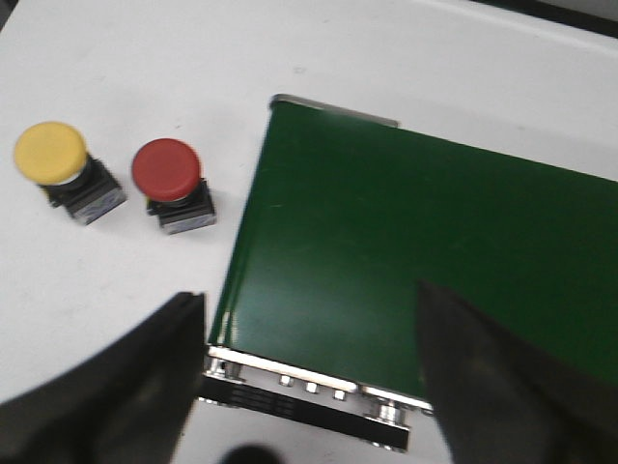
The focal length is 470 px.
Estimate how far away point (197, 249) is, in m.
0.328
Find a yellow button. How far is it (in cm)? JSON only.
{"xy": [50, 149], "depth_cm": 26.5}
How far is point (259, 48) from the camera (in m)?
0.387
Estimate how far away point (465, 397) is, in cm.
9.0
